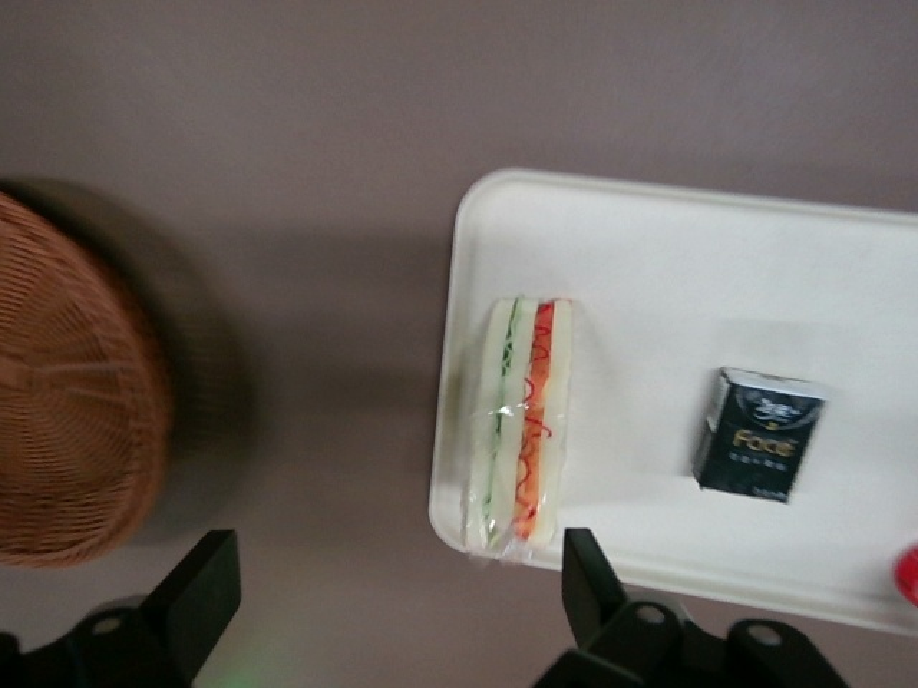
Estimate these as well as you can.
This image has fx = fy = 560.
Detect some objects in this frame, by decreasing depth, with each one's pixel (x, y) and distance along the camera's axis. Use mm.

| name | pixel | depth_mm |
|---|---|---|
| brown wicker basket | [86, 403] | 411 |
| white tray | [669, 287] | 330 |
| black tissue pack | [758, 430] | 321 |
| wrapped sandwich | [519, 416] | 301 |

